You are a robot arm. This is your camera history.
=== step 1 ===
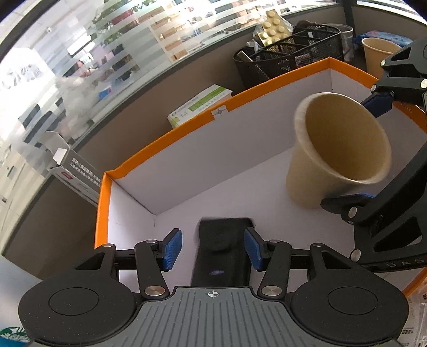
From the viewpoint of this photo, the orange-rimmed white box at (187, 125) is 18.2cm away.
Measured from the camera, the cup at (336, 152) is 14.8cm away.
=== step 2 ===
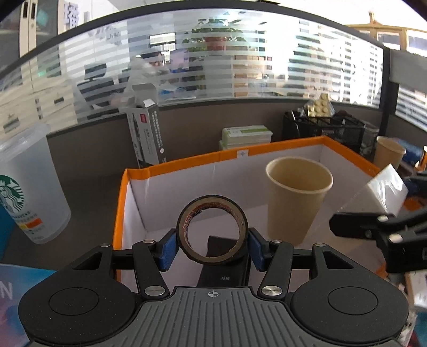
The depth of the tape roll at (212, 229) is 26.1cm.
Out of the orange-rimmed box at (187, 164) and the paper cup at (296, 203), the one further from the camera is the orange-rimmed box.
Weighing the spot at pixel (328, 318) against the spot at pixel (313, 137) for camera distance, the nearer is the spot at pixel (328, 318).
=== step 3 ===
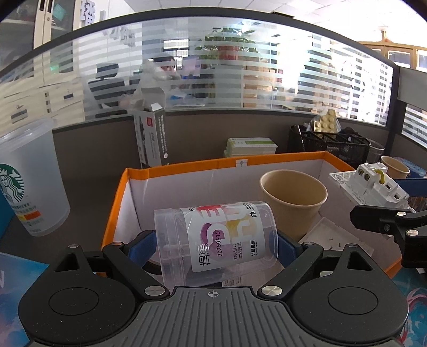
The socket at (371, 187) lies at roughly 13.1cm from the camera.
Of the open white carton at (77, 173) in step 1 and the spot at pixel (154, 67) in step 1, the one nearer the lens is the open white carton at (77, 173) in step 1.
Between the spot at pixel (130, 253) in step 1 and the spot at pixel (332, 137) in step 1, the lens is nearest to the spot at pixel (130, 253) in step 1.
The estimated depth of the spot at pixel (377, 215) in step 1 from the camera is 7.2cm.
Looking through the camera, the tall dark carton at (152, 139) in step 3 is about 32.9cm away.
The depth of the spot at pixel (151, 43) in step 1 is 21.3cm.
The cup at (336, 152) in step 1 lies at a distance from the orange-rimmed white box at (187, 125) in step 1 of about 13.9cm.
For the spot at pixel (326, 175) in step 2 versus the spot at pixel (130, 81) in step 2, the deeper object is the spot at pixel (130, 81) in step 2.
